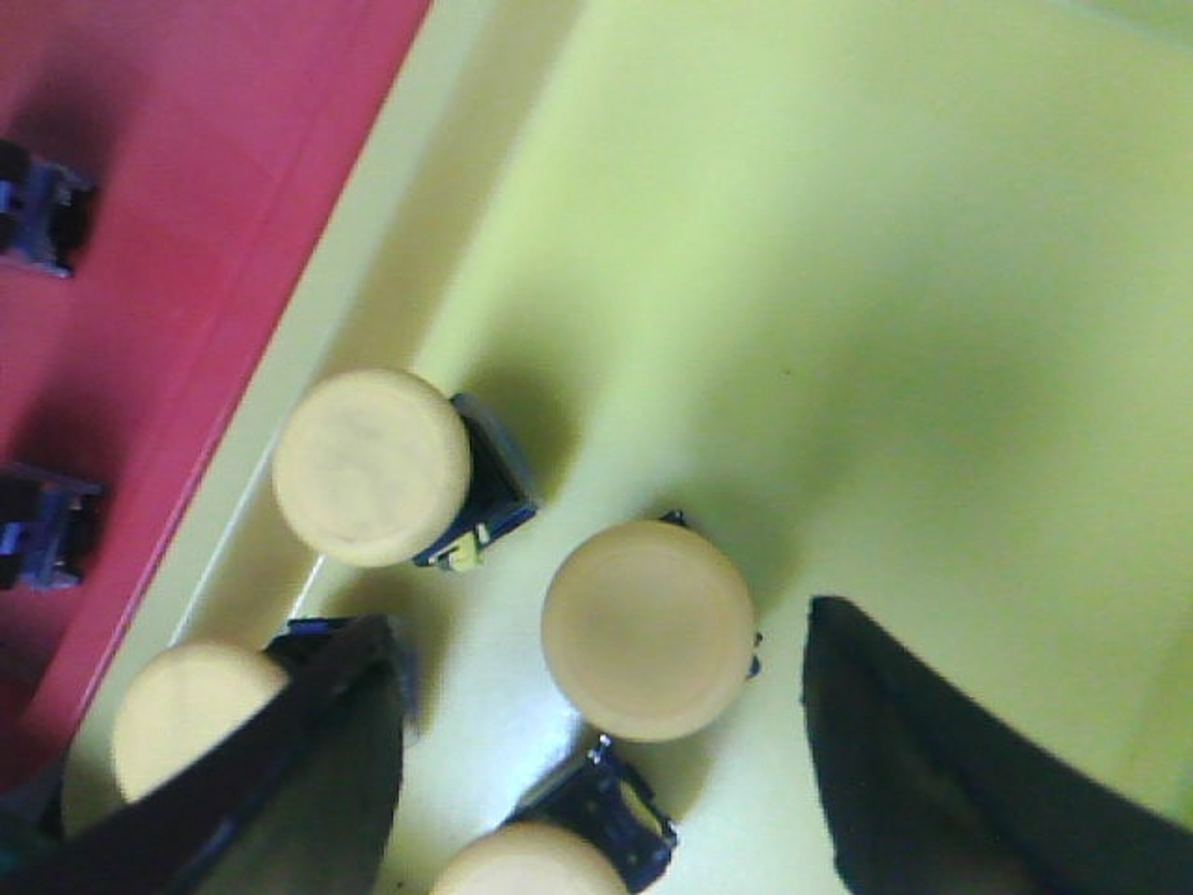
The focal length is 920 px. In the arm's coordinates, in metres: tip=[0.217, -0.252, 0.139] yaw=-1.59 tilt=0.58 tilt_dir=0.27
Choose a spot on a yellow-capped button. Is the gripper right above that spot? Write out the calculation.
Yellow-capped button: pixel (647, 614)
Where the gripper would land: (664, 655)
Error right in the image: about -0.002 m
Error up in the image: about 0.007 m
Image right, in the arm's axes = (cos(yaw), sin(yaw)) = (cos(-1.59), sin(-1.59)) = (-0.019, -1.000)
Image up, in the arm's axes = (-sin(yaw), cos(yaw)) = (1.000, -0.019)
Move = error right * image right + error up * image up = -0.002 * (-0.019, -1.000) + 0.007 * (1.000, -0.019) = (0.007, 0.002) m
Target = tip + move = (0.217, -0.252) + (0.007, 0.002) = (0.224, -0.250) m
Distance to move = sqrt(0.007^2 + 0.002^2) = 0.007 m
Lined up (within 0.02 m)? 0.007 < 0.02, so yes
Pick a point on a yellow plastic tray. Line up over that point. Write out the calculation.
Yellow plastic tray: pixel (826, 278)
Where the gripper would land: (664, 655)
Error right in the image: about 0.037 m
Error up in the image: about 0.090 m
Image right, in the arm's axes = (cos(yaw), sin(yaw)) = (cos(-1.59), sin(-1.59)) = (-0.019, -1.000)
Image up, in the arm's axes = (-sin(yaw), cos(yaw)) = (1.000, -0.019)
Move = error right * image right + error up * image up = 0.037 * (-0.019, -1.000) + 0.090 * (1.000, -0.019) = (0.089, -0.039) m
Target = tip + move = (0.217, -0.252) + (0.089, -0.039) = (0.306, -0.291) m
Distance to move = sqrt(0.089^2 + (-0.039)^2) = 0.097 m
Lined up to begin with (within 0.02 m)? 0.097 >= 0.02, so no
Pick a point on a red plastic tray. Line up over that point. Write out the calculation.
Red plastic tray: pixel (217, 116)
Where the gripper would land: (664, 655)
Error right in the image: about -0.132 m
Error up in the image: about 0.151 m
Image right, in the arm's axes = (cos(yaw), sin(yaw)) = (cos(-1.59), sin(-1.59)) = (-0.019, -1.000)
Image up, in the arm's axes = (-sin(yaw), cos(yaw)) = (1.000, -0.019)
Move = error right * image right + error up * image up = -0.132 * (-0.019, -1.000) + 0.151 * (1.000, -0.019) = (0.154, 0.129) m
Target = tip + move = (0.217, -0.252) + (0.154, 0.129) = (0.371, -0.123) m
Distance to move = sqrt(0.154^2 + 0.129^2) = 0.201 m
Lined up to begin with (within 0.02 m)? 0.201 >= 0.02, so no
